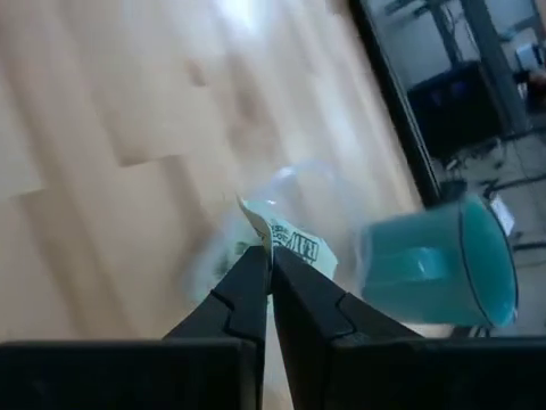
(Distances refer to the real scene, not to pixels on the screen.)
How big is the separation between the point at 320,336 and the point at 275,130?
0.260 meters

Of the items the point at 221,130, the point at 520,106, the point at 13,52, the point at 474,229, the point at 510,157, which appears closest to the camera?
the point at 13,52

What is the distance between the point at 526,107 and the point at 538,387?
2.861 metres

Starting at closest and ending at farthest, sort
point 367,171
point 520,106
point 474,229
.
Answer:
1. point 474,229
2. point 367,171
3. point 520,106

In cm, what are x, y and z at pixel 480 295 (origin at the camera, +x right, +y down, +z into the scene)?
(17.4, 7.6, 32.8)

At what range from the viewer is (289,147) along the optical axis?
1.049ft

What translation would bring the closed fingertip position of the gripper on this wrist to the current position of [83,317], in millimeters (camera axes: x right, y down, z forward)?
(-95, 37, 67)

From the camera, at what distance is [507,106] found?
233.3 cm

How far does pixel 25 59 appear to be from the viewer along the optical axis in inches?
7.26

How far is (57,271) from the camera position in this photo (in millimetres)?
173

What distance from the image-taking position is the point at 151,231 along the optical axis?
213 millimetres

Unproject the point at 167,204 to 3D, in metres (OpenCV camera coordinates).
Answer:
(-0.065, 0.000, 0.225)

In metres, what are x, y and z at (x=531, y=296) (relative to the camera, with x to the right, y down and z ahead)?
(2.069, 0.736, 3.151)

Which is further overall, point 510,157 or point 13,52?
point 510,157

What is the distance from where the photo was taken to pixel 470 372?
3.8 cm

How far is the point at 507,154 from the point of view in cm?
320.0

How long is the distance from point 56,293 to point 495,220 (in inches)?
13.54

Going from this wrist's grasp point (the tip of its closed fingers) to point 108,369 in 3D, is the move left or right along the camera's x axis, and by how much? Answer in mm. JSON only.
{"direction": "left", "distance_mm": 17}

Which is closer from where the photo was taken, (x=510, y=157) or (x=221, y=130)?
(x=221, y=130)

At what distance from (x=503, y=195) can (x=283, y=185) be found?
3220 mm

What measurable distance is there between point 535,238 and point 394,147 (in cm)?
353.2

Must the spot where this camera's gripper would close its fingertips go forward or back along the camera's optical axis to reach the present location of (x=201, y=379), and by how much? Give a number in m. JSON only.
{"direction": "back", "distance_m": 0.074}

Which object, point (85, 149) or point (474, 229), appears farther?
point (474, 229)

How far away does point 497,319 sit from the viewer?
0.309 metres

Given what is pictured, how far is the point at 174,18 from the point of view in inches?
10.37

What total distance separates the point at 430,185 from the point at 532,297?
11.039 ft

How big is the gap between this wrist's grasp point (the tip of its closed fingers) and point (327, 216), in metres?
0.227
